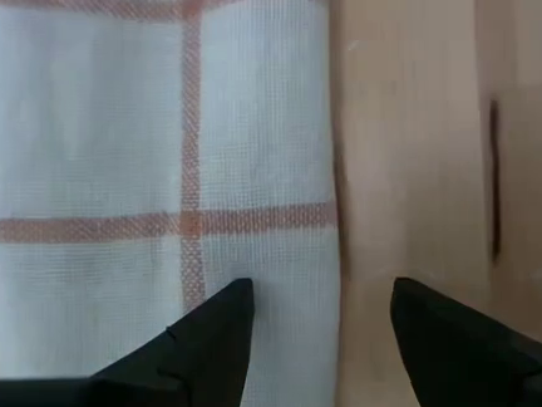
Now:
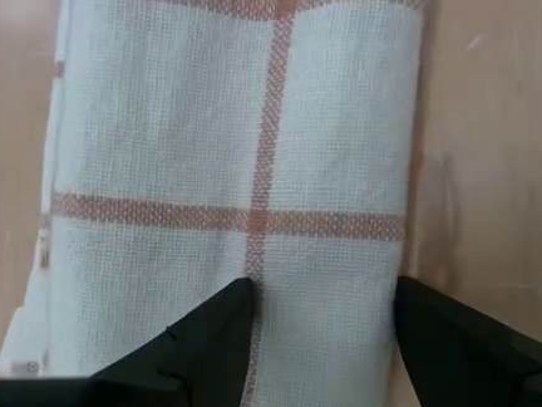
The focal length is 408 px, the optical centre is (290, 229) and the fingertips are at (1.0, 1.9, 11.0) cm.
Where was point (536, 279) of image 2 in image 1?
[421, 261]
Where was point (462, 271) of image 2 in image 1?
[359, 258]
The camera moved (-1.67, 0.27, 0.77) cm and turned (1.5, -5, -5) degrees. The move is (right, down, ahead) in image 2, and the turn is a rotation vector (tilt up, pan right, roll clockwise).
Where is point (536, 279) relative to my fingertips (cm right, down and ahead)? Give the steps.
Match in image 1: (421, 261)
Lens distortion: small
Corrected for the turn = (421, 261) rotated by (-1.5, 5, 5) degrees = (458, 286)
Disparity in x = 458 − 536 = -78 px
Pixels from centre = 458 − 290 = 168 px
Depth = (focal length × move right − pixels from centre × move ahead) / disparity = (408 × (-1.67) − 168 × 0.77) / (-78) = (-681.36 − 129.36) / (-78) = -810.72 / (-78) = 10.4 cm
Right of the camera = (x − centre x) × depth / focal length = (536 − 290) × 10.4 / 408 = 6.3 cm
Down from the camera = (y − centre y) × depth / focal length = (279 − 229) × 10.4 / 408 = 1.3 cm
From the fingertips = (right, down, depth) − fingertips = (6.3, 1.3, 10.4) − (1.0, 1.9, 11.0) = (5.3, -0.6, -0.6) cm
Between the fingers? no
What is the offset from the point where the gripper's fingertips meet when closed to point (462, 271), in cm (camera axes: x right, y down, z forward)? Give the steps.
Match in image 1: (359, 258)
Lens distortion: small
Corrected for the turn = (359, 258) rotated by (-1.5, 5, 5) degrees = (393, 277)
Disparity in x = 393 − 462 = -69 px
Pixels from centre = 393 − 290 = 103 px
Depth = (focal length × move right − pixels from centre × move ahead) / disparity = (408 × (-1.67) − 103 × 0.77) / (-69) = (-681.36 − 79.31) / (-69) = -760.67 / (-69) = 11.0 cm
Right of the camera = (x − centre x) × depth / focal length = (462 − 290) × 11.0 / 408 = 4.6 cm
Down from the camera = (y − centre y) × depth / focal length = (271 − 229) × 11.0 / 408 = 1.1 cm
From the fingertips = (right, down, depth) − fingertips = (4.6, 1.1, 11.0) − (1.0, 1.9, 11.0) = (3.6, -0.8, 0.0) cm
Between the fingers? maybe
